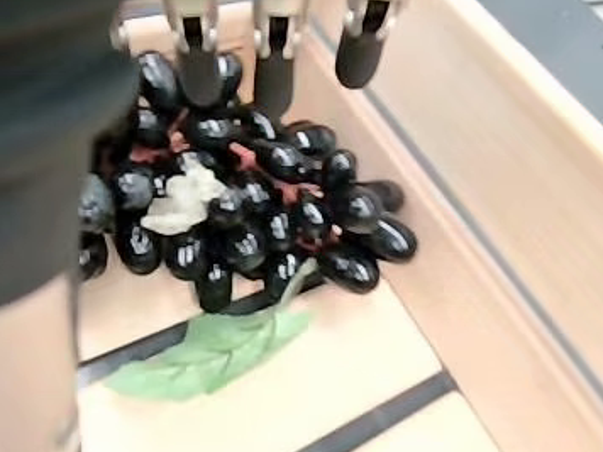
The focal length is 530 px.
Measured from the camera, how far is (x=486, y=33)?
199 millimetres

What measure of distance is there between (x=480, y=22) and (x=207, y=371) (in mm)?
167

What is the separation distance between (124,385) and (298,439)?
7.7cm

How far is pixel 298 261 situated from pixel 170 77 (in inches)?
3.85

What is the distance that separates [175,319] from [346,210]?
0.09 metres

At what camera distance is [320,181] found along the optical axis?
9.56 inches

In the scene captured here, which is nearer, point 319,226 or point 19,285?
point 19,285

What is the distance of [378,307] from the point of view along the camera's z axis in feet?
0.92

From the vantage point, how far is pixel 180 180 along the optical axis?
209 millimetres

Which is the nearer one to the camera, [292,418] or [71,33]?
[71,33]

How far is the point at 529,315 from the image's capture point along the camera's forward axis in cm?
22.0

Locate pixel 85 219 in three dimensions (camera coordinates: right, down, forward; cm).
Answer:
(-8.6, -0.3, 20.3)

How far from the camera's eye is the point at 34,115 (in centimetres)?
4.8

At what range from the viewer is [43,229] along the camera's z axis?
0.184 ft

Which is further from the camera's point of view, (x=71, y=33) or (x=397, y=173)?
(x=397, y=173)

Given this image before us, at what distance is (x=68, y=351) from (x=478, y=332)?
20.6cm

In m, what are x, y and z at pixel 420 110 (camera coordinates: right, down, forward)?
(0.048, -0.048, 0.235)

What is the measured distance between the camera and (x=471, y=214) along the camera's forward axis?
0.23 m

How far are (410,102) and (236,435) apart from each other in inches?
6.21

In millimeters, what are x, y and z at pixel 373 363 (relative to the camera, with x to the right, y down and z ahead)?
(32, 64, 261)

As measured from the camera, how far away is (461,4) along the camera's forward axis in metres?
0.20
